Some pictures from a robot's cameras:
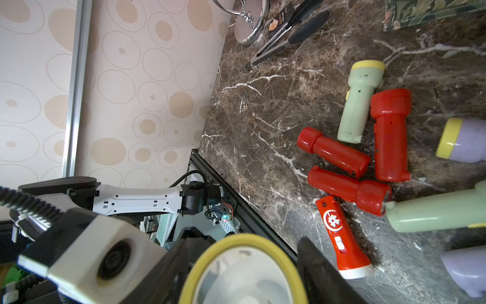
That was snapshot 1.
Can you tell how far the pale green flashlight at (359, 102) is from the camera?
27.3 centimetres
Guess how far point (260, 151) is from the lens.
47.7 centimetres
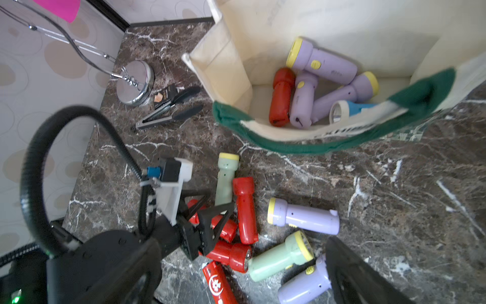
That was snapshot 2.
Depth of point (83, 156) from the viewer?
64.8 centimetres
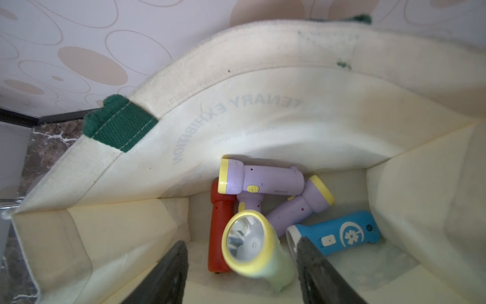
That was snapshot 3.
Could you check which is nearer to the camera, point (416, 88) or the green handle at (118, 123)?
point (416, 88)
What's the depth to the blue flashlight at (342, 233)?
22.1 centimetres
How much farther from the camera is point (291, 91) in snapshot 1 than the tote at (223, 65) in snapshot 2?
18.4 centimetres
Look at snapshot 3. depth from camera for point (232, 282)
22.0 centimetres
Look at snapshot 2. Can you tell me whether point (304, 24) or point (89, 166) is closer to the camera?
point (304, 24)
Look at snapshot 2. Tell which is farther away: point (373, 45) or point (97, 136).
point (97, 136)
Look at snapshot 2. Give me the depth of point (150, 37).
58.6 centimetres
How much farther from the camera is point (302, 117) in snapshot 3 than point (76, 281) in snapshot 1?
9.0 centimetres
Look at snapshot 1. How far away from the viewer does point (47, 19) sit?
45.2 centimetres
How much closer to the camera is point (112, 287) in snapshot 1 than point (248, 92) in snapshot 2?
24.8 centimetres
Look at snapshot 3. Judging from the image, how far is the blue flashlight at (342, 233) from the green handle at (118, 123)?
26.9 centimetres
